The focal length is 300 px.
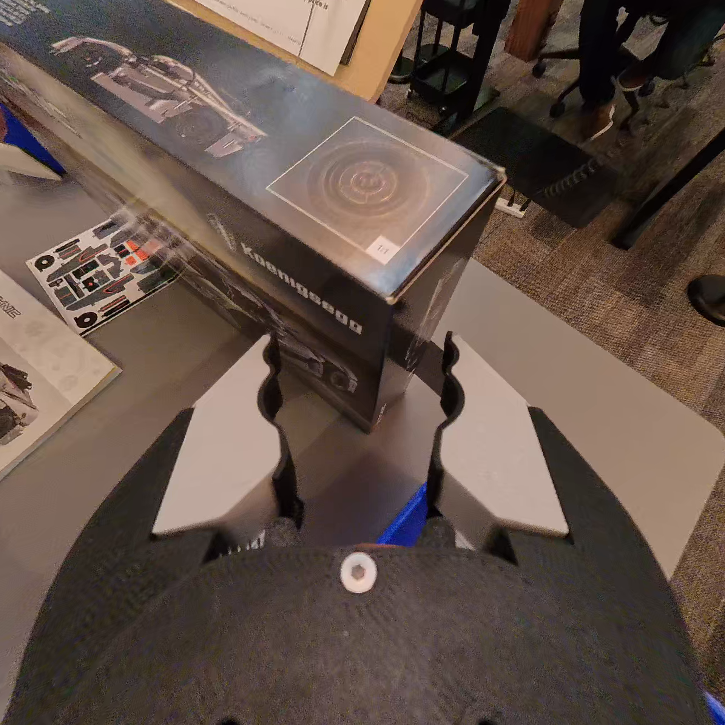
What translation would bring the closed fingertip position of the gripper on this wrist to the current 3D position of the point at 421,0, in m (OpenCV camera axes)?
(0.047, -0.276, 0.092)

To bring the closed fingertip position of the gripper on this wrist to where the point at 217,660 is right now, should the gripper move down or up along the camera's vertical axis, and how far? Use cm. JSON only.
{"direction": "down", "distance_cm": 5.5}

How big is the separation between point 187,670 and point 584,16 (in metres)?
2.194

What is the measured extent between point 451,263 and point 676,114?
274.1 centimetres

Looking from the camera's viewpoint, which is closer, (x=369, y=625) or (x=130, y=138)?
(x=369, y=625)

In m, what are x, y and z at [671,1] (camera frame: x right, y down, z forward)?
(1.211, -1.414, 1.192)

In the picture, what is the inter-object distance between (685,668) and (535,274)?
1.474m

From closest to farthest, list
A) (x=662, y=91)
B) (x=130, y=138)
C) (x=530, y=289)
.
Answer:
(x=130, y=138)
(x=530, y=289)
(x=662, y=91)

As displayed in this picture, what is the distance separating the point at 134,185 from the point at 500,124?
2.095 meters

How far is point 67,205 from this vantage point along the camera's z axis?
45.0 cm

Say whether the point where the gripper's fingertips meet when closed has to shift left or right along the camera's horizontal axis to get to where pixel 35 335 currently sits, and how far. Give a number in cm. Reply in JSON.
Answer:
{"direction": "left", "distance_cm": 39.2}

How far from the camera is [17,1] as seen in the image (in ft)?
0.505

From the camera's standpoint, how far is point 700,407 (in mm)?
1072

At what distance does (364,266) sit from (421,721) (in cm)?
9.5

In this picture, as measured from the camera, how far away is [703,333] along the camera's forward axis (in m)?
1.186

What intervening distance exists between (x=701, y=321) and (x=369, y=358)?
172.2 centimetres

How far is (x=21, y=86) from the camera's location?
0.168 meters

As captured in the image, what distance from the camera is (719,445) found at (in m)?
0.334

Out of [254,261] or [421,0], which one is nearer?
[254,261]

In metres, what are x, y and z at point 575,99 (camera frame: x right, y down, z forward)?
(1.217, -1.501, 1.736)

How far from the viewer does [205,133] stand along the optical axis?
0.119 meters

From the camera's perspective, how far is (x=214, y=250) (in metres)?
0.168

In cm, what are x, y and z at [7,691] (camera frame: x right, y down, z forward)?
(-28.5, 26.4, 24.4)

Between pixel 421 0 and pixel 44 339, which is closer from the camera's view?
pixel 421 0

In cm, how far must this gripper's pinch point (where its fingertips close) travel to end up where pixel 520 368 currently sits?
28.6

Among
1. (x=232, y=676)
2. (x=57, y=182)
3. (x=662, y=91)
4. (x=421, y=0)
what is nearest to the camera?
(x=232, y=676)

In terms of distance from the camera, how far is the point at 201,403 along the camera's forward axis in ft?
0.294
